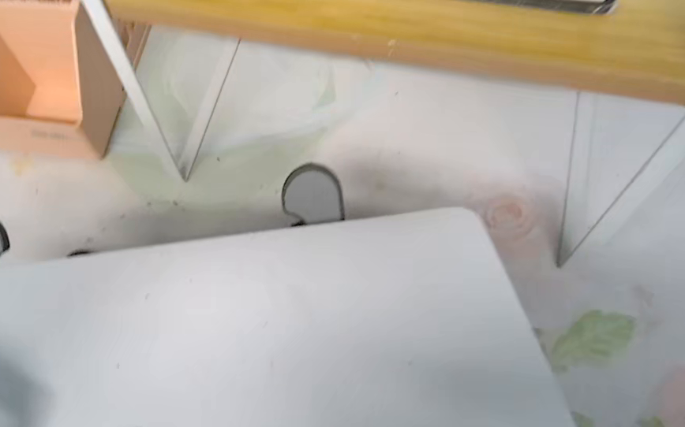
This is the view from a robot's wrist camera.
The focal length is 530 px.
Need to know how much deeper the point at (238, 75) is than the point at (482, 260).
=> roughly 22.9 cm
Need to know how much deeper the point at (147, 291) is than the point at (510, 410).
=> roughly 3.2 cm
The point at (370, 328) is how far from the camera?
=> roughly 21.8 cm
